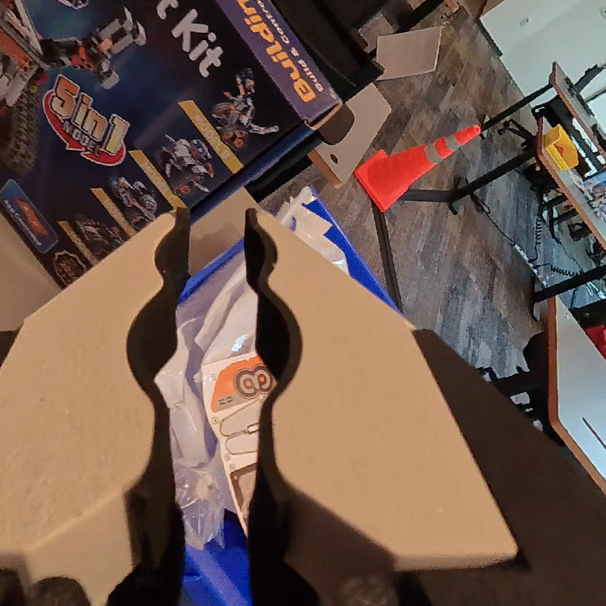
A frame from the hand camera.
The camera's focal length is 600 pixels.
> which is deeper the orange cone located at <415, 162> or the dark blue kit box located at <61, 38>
The orange cone
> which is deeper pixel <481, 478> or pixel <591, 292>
Pixel <591, 292>
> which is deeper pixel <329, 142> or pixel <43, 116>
Pixel <329, 142>
